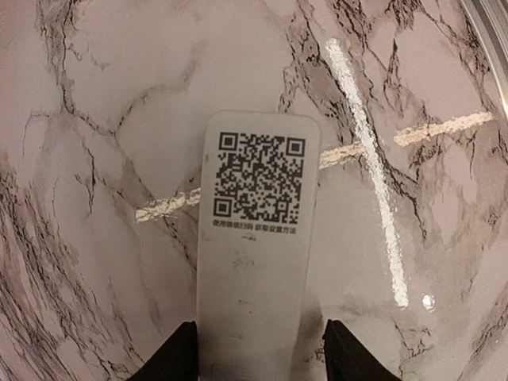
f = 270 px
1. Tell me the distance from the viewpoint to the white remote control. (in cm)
Around 7.7cm.
